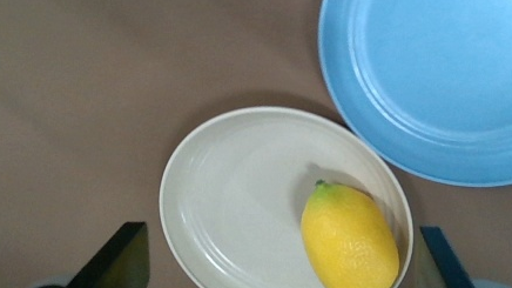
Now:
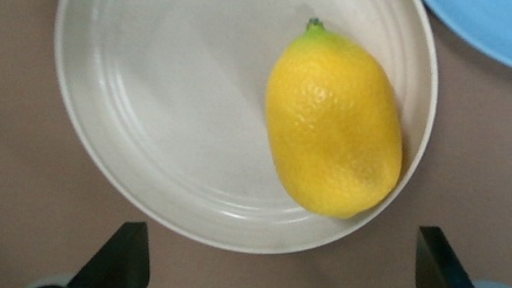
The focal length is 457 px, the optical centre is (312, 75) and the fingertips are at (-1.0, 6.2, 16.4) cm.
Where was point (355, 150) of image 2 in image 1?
[367, 260]
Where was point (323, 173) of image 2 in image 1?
[349, 279]
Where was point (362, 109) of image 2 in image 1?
[363, 236]
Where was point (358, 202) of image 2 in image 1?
out of view
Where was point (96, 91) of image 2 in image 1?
[192, 243]
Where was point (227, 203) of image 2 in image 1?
out of view
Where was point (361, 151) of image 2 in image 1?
[371, 260]
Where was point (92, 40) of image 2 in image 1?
[182, 211]
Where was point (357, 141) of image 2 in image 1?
[367, 255]
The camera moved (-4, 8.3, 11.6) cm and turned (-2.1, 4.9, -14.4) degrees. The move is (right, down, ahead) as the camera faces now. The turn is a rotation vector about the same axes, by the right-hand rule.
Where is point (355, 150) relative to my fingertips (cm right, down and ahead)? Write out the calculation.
Same point in image 1: (367, 260)
Lens distortion: small
Without the rotation = (367, 260) rotated by (2.1, -4.9, 14.4) degrees = (283, 243)
Disparity in y = 243 - 150 = 93 px
Pixels from centre = 243 - 75 = 168 px
Depth = (focal length * move down - pixels from centre * move ahead) / disparity = (457 * 8.3 - 168 * 11.6) / 93 = (3793.1 - 1948.8) / 93 = 1844.3 / 93 = 19.8 cm
Right of the camera = (x - centre x) * depth / focal length = (355 - 312) * 19.8 / 457 = 1.9 cm
Down from the camera = (y - centre y) * depth / focal length = (150 - 75) * 19.8 / 457 = 3.2 cm
Offset = (right, down, depth) - fingertips = (1.9, 3.2, 19.8) - (-1.0, 6.2, 16.4) = (2.9, -3.0, 3.4) cm
Is that point where the fingertips would close? no
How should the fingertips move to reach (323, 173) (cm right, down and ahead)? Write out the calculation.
Same point in image 1: (349, 279)
Lens distortion: small
Without the rotation = (349, 279) rotated by (2.1, -4.9, 14.4) degrees = (261, 258)
Disparity in y = 258 - 173 = 85 px
Pixels from centre = 258 - 75 = 183 px
Depth = (focal length * move down - pixels from centre * move ahead) / disparity = (457 * 8.3 - 183 * 11.6) / 85 = (3793.1 - 2122.8) / 85 = 1670.3 / 85 = 19.7 cm
Right of the camera = (x - centre x) * depth / focal length = (323 - 312) * 19.7 / 457 = 0.5 cm
Down from the camera = (y - centre y) * depth / focal length = (173 - 75) * 19.7 / 457 = 4.2 cm
Offset = (right, down, depth) - fingertips = (0.5, 4.2, 19.7) - (-1.0, 6.2, 16.4) = (1.5, -2.0, 3.3) cm
Is that point where the fingertips would close? no
